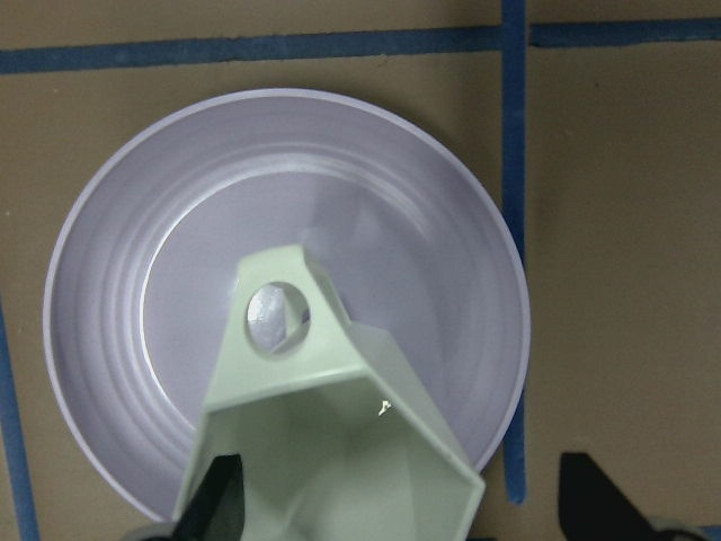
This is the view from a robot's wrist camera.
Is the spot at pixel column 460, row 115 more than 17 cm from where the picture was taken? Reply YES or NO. YES
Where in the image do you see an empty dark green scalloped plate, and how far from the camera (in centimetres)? no empty dark green scalloped plate in view
